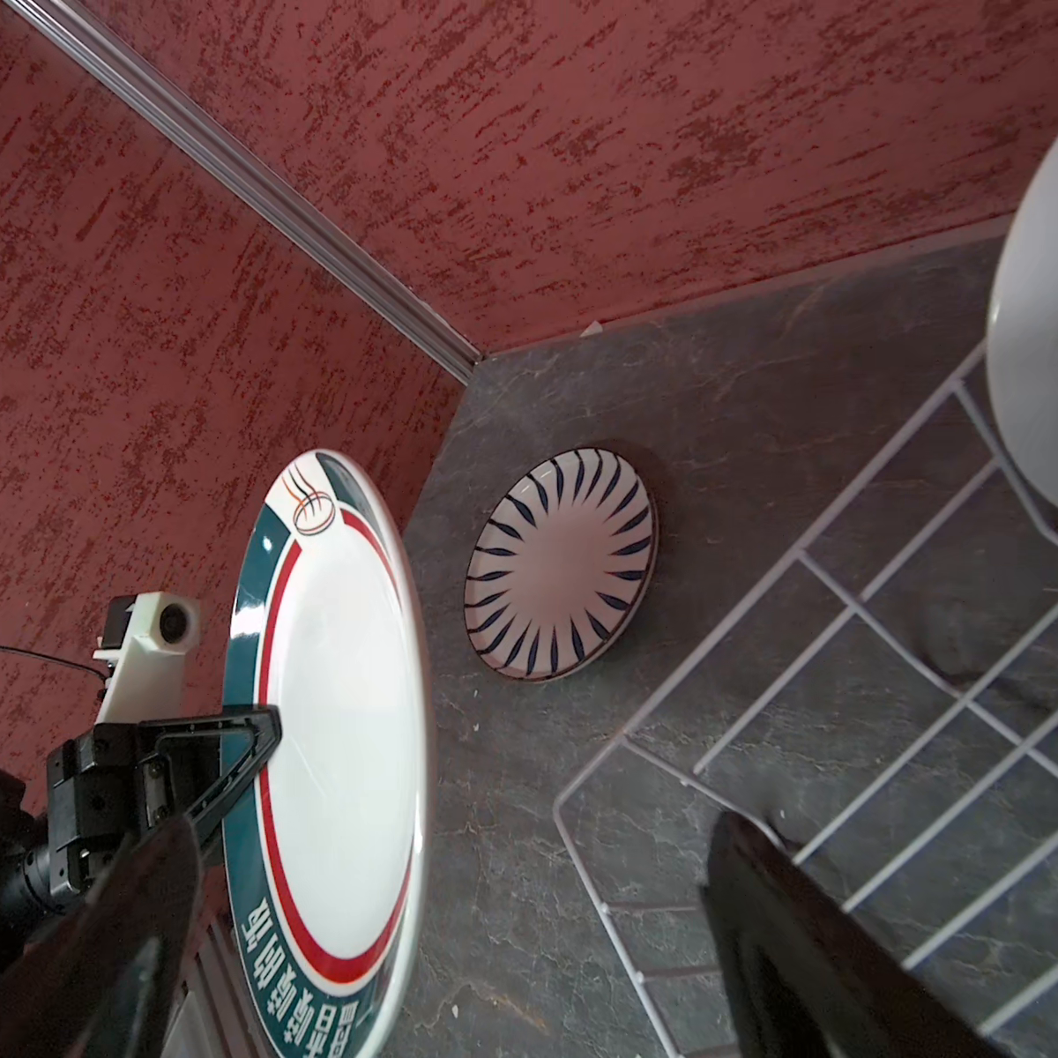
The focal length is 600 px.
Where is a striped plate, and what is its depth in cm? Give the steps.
Location: (562, 560)
Opposite edges: (506, 675), (616, 455)
Size in the image = √((616 - 506)² + (675 - 455)²) = 246 px
Actual size ≈ 19.8 cm
Depth = focal length × actual size / size in the image = 600 × 19.8 / 246 = 48.3 cm
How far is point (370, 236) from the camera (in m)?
0.700
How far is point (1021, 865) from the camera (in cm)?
24.5
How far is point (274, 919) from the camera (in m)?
0.244
